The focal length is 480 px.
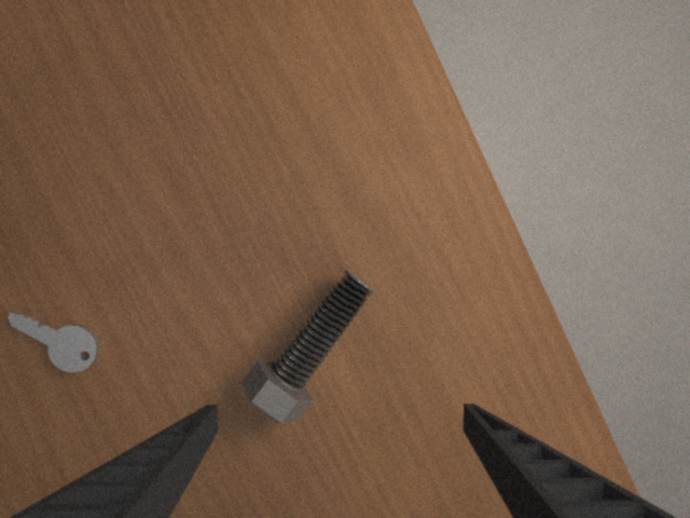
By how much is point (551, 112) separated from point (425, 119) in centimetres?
73.7

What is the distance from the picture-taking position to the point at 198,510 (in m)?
0.212

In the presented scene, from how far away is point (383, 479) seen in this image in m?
0.214

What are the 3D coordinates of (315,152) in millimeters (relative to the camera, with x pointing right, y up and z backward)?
(-13, 46, -205)

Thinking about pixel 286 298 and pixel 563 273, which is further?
pixel 563 273

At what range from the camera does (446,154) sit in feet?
0.680

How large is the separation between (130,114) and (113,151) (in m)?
0.017

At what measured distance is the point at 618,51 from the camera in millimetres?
834

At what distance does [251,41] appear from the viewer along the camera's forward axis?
0.662 feet

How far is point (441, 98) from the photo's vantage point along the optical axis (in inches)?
8.11

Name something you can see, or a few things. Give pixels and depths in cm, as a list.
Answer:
- key (61, 341): 20.2 cm
- bolt (305, 354): 19.1 cm

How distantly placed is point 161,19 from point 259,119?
58 millimetres

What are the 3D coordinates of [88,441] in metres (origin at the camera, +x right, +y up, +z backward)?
(-0.112, -0.080, -0.208)

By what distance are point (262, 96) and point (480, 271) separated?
0.121 m

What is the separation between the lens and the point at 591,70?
834 mm

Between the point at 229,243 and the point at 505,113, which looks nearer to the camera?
the point at 229,243

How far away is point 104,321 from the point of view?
0.206 metres

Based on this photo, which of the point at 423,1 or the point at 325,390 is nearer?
the point at 325,390
